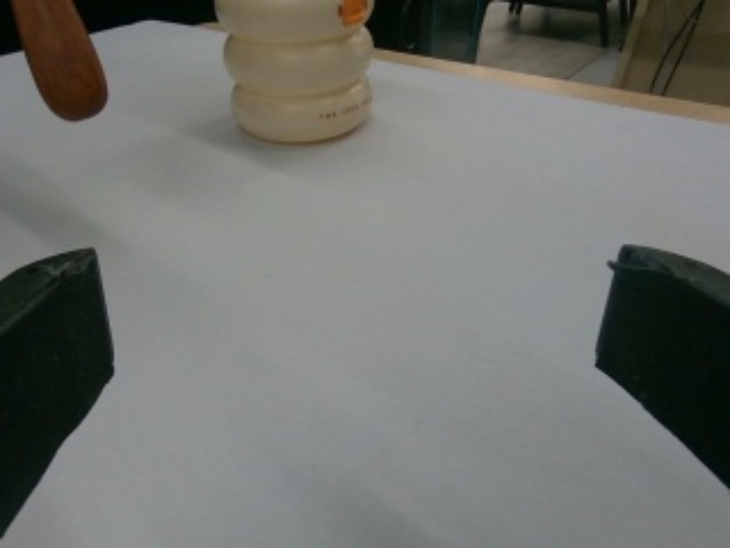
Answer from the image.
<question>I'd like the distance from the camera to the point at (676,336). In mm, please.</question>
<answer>82</answer>
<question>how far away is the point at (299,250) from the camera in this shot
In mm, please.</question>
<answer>245</answer>
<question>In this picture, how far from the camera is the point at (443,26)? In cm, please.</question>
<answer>171.7</answer>
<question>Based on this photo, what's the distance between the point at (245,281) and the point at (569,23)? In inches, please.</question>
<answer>152.9</answer>
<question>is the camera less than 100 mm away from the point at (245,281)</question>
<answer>No.</answer>
